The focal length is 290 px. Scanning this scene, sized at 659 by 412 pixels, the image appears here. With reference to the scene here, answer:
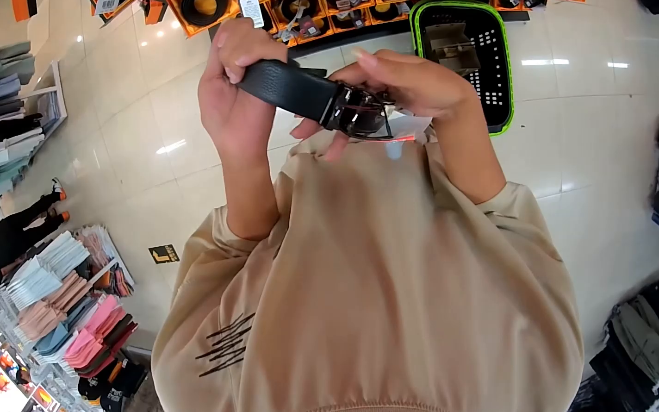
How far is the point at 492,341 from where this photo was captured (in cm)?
18.9

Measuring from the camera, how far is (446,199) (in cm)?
39.2

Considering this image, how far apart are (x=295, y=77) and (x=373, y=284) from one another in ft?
0.61

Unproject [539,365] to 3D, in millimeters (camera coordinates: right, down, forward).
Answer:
(184, 140, 170)

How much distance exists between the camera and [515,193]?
0.33 metres

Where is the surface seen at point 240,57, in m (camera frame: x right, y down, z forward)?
(-0.067, -0.111, 0.186)

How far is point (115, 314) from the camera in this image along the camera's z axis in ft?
5.41

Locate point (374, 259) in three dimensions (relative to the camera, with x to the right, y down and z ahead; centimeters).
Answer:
(4.2, 5.1, 26.7)

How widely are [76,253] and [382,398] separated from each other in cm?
220.7

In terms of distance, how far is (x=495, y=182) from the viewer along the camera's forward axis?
0.32 meters

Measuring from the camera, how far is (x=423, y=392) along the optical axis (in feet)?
0.52

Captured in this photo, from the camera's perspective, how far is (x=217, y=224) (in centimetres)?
39.6

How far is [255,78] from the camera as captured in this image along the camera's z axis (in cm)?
21.4

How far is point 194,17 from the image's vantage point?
0.50m
